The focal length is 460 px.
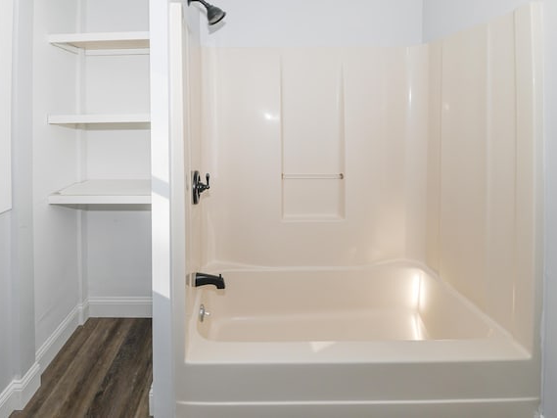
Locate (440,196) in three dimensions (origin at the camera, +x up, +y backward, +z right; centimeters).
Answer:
(7, -245, 86)

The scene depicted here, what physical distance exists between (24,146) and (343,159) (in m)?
1.65

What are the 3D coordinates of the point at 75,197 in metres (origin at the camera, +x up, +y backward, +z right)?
(0.06, -2.38, -1.06)

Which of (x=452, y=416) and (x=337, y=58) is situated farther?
(x=337, y=58)

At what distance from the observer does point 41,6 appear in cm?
225

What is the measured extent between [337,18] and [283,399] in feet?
6.93

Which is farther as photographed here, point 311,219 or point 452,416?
point 311,219

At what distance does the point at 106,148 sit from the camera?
285 cm

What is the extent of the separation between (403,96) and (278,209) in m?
0.97

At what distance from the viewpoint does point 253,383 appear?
1.61 m

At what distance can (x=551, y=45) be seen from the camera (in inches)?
61.2

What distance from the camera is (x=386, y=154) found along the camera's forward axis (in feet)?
8.83

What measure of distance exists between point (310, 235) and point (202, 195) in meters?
0.68

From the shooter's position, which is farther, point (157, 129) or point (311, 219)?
point (311, 219)

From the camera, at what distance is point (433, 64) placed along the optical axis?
2.54m

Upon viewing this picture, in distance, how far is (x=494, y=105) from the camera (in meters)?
1.87

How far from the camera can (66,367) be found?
233 centimetres

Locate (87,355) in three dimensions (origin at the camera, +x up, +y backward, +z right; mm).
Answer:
(-791, -2452, -1028)

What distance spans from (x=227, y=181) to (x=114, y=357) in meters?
1.14

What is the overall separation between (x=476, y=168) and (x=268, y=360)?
4.00ft

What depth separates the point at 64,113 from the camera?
2535mm
